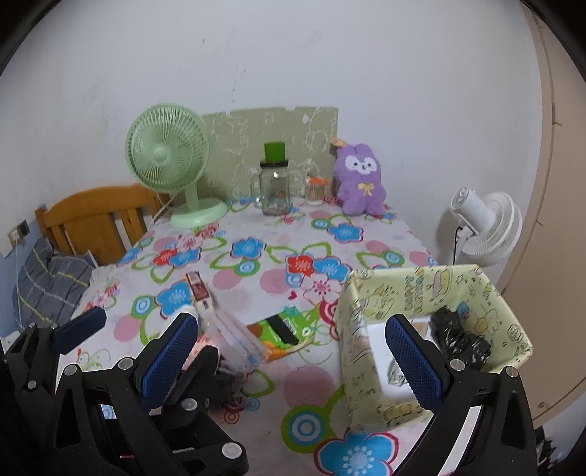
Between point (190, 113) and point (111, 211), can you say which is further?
point (111, 211)

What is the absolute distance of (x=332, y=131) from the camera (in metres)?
0.61

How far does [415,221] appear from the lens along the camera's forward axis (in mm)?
759

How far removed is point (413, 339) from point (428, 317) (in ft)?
0.78

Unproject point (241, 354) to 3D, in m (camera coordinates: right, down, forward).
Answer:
(-0.054, 0.120, 0.209)

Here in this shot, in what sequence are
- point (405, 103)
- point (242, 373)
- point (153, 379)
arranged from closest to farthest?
point (153, 379) < point (242, 373) < point (405, 103)

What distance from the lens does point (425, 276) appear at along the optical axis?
0.23 meters

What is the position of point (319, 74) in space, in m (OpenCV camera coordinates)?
(0.077, -0.468, 0.521)

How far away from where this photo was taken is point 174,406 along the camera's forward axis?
0.06 meters

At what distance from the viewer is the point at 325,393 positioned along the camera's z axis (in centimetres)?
20.4

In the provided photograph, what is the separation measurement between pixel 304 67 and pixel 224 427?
2.523 feet

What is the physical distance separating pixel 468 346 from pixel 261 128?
2.230ft

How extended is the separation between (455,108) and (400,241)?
567 millimetres

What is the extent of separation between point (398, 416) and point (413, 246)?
1.353 feet

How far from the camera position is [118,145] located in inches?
22.45

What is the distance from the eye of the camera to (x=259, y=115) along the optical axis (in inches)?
22.97

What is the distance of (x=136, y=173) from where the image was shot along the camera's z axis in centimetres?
43.7

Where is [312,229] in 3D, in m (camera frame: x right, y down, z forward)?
(0.045, -0.019, 0.521)

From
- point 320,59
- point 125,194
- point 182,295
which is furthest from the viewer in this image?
point 125,194

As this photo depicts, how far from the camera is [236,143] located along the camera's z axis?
622 mm

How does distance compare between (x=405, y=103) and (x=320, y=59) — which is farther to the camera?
(x=405, y=103)

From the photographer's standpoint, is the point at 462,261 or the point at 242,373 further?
the point at 462,261

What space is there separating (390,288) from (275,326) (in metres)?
0.14
